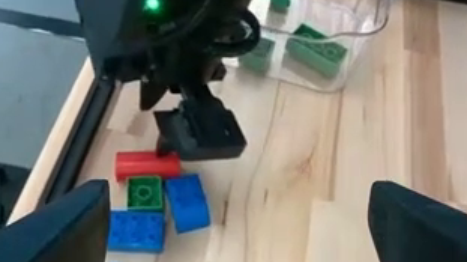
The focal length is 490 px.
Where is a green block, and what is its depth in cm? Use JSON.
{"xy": [320, 56], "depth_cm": 53.9}
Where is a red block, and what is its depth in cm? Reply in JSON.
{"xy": [137, 163], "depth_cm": 46.0}
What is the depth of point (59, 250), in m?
0.076
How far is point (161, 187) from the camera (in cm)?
45.1
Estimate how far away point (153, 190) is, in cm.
45.5
